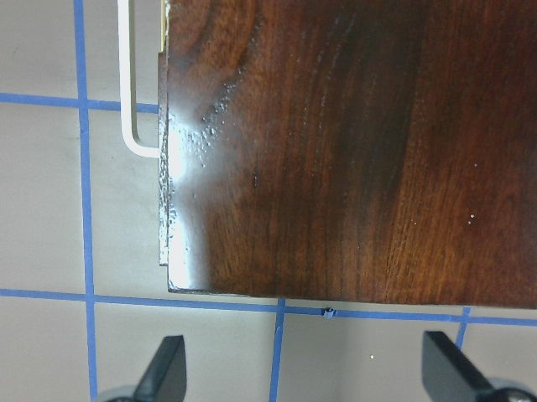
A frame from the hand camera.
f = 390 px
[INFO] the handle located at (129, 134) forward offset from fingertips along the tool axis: 129 mm
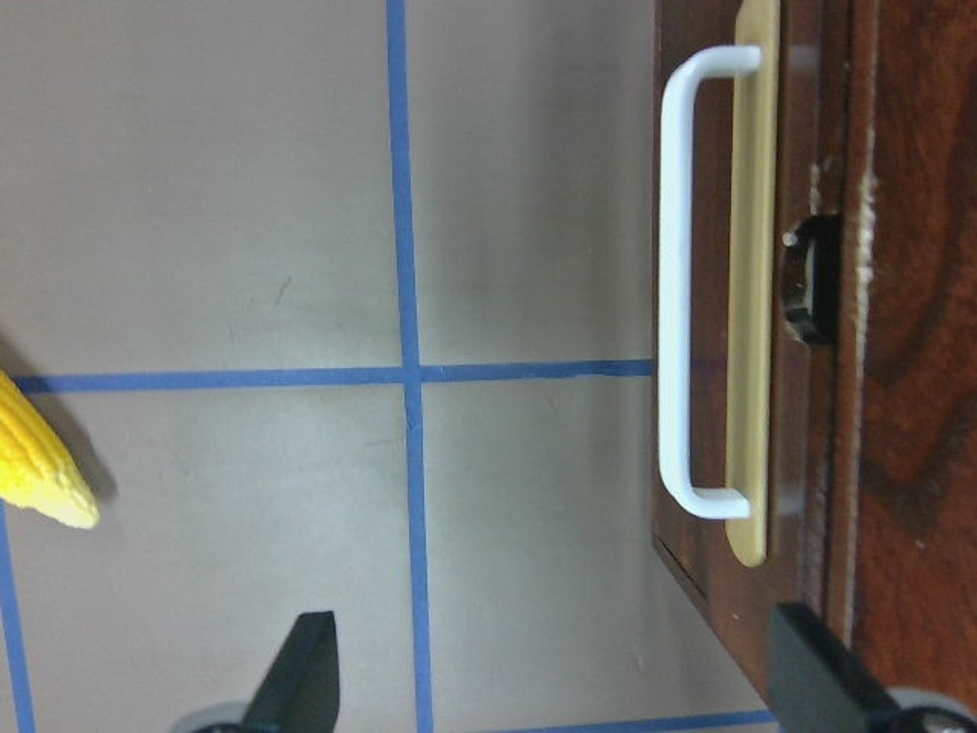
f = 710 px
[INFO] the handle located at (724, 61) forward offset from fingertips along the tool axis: 99 mm
